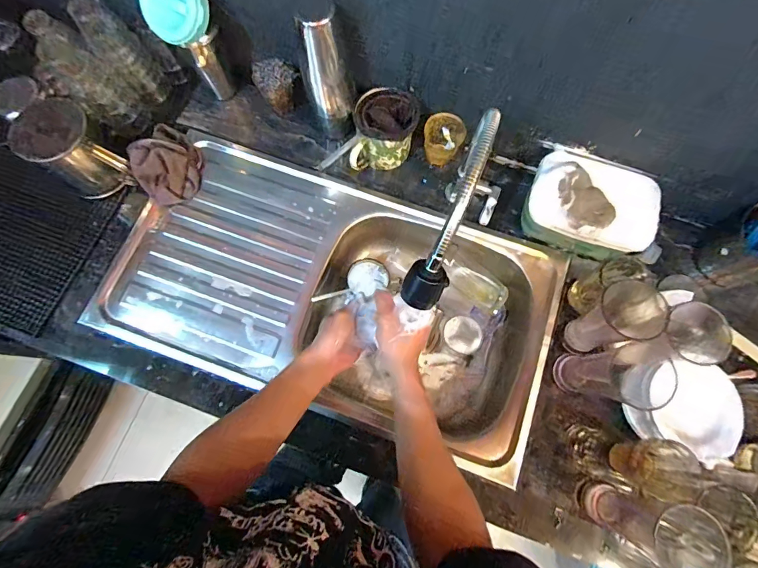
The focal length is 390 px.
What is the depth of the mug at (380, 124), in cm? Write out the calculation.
Endpoints: (384, 87), (384, 171)
True size ≈ 15.0 cm
Apparent size = 171 - 87 = 84 px
Depth = focal length · true size / apparent size = 390 · 15.0 / 84 = 69.6 cm
